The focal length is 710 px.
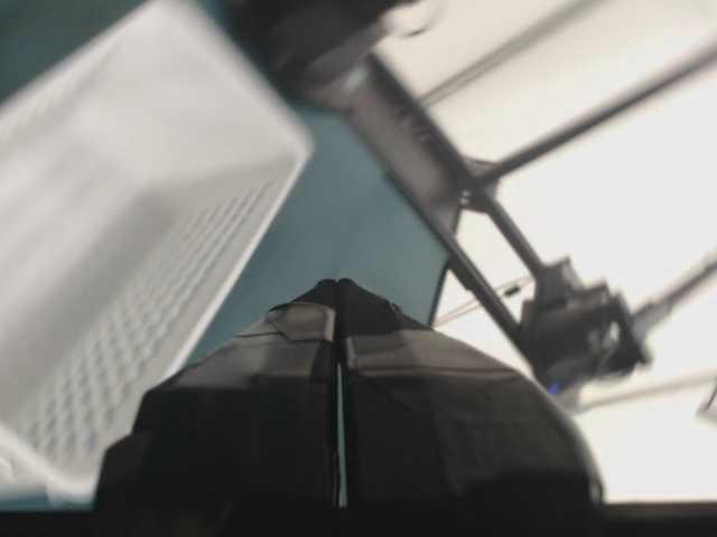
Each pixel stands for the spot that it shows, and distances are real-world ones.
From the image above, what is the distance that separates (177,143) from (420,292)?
0.344 metres

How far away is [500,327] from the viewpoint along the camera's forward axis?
0.908 m

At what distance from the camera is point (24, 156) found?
45.7cm

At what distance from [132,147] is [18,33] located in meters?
0.109

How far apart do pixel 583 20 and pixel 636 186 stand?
0.330m

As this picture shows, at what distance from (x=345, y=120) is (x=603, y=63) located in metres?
0.770

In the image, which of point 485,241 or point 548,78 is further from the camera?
point 548,78

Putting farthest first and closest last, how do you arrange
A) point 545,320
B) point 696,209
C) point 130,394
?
point 696,209 → point 545,320 → point 130,394

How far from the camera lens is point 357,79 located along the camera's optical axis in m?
0.813

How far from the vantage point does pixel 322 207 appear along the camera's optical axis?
0.678 m

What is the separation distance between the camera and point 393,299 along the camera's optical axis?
716 mm

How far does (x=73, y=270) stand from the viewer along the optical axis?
0.460 meters

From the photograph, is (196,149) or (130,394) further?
(196,149)

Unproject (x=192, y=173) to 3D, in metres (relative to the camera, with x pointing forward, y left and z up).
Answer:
(0.530, 0.109, 0.066)

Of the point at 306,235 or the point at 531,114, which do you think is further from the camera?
the point at 531,114

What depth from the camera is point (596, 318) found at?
33.79 inches

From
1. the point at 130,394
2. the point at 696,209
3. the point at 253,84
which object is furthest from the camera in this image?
the point at 696,209

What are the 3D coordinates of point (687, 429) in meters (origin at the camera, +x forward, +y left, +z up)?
(1.339, -0.670, -0.320)

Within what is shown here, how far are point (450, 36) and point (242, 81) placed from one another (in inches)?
39.03

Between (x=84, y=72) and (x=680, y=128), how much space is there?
118.6 cm

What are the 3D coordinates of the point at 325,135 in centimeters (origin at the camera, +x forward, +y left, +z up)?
(73.6, 1.3, 13.2)

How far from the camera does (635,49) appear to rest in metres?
1.302

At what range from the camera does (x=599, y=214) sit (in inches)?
54.91
